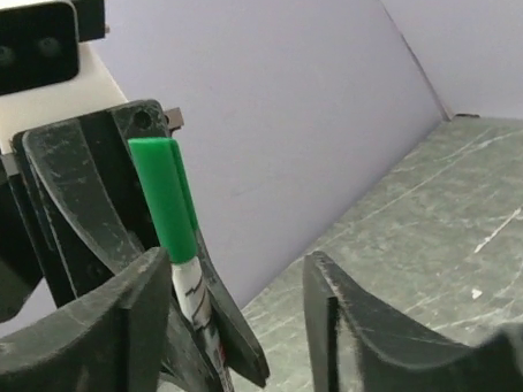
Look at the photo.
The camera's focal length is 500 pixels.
how long is the green pen cap @ <156, 152> actually, not in the image
[inches] Format: JSON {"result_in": 1.6}
What gripper opening do I need for the green pen cap @ <156, 152>? [inches] Format: JSON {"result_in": 0.5}
How far away does the green pen cap @ <156, 152> sit from the point where this was shot? [inches] Format: JSON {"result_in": 5.8}
